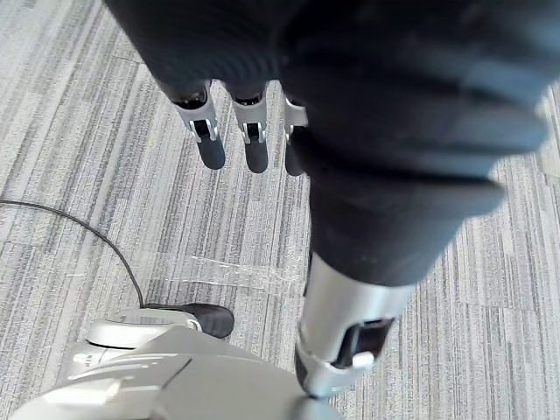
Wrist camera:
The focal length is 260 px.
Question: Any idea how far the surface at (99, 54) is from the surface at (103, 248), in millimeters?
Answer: 455mm

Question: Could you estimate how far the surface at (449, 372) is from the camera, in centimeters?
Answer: 66cm

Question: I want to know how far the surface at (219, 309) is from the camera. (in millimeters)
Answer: 539mm

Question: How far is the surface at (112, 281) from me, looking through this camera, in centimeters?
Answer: 52cm

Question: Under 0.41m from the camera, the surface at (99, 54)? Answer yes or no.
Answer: No

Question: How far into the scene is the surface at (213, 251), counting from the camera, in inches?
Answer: 23in

